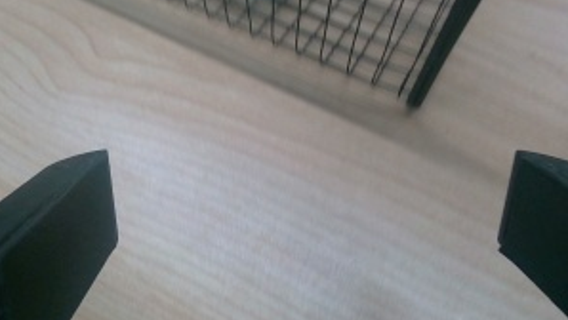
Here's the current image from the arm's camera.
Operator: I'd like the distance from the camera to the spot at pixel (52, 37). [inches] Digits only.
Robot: 8.2
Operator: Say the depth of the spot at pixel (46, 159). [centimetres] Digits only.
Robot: 17.9
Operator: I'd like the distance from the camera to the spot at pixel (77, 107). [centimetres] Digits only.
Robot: 19.0
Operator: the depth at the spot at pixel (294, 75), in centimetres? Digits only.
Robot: 19.9
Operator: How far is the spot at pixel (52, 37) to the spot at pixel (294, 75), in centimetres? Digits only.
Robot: 12.9
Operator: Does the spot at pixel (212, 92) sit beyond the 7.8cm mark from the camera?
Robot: yes
